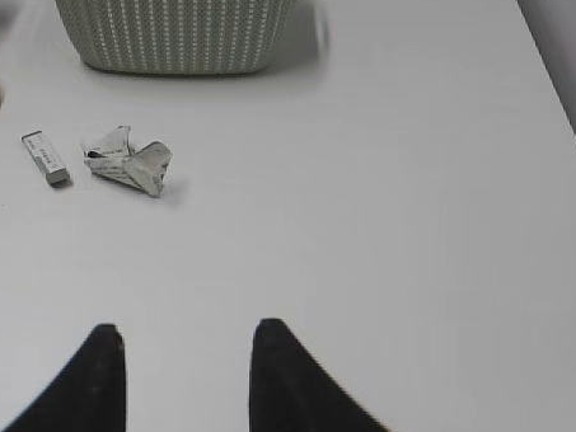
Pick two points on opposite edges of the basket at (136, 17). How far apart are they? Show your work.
Physical size ≈ 18.0 cm
Edges: (61, 17), (288, 17)
Apparent size = 288 - 61 = 227 px
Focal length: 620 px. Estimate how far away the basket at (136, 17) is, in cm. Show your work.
Depth = focal length × physical size / apparent size = 620 × 18.0 / 227 = 49.2 cm
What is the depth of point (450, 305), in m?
0.395
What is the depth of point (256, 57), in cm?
52.1
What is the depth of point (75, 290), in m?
0.402
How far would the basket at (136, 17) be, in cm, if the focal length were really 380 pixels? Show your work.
Depth = focal length × physical size / apparent size = 380 × 18.0 / 227 = 30.1 cm
